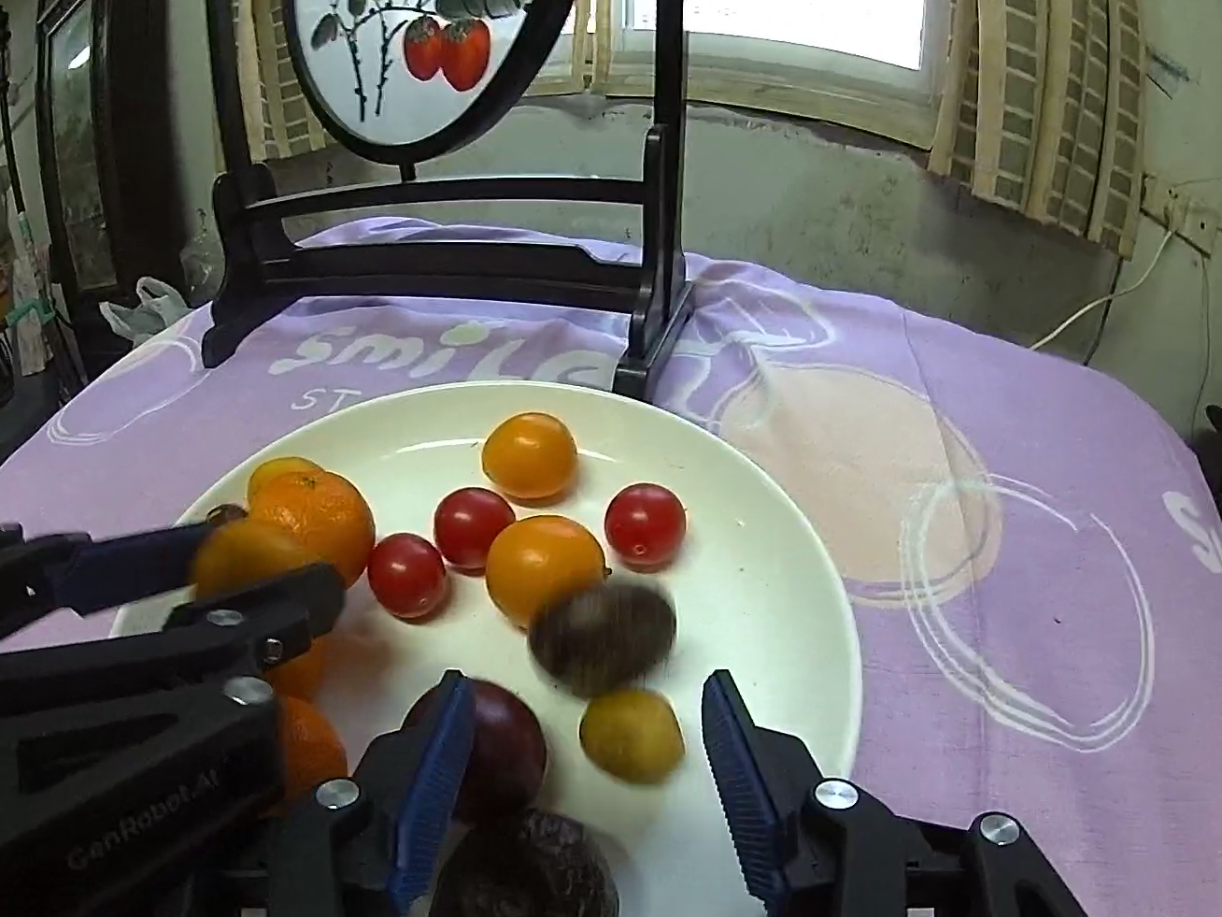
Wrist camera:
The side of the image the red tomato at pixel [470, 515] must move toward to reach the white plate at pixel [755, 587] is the right.
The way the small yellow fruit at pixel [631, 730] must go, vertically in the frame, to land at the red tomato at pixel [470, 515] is up.
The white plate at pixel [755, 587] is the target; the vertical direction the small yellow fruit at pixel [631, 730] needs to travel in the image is up.
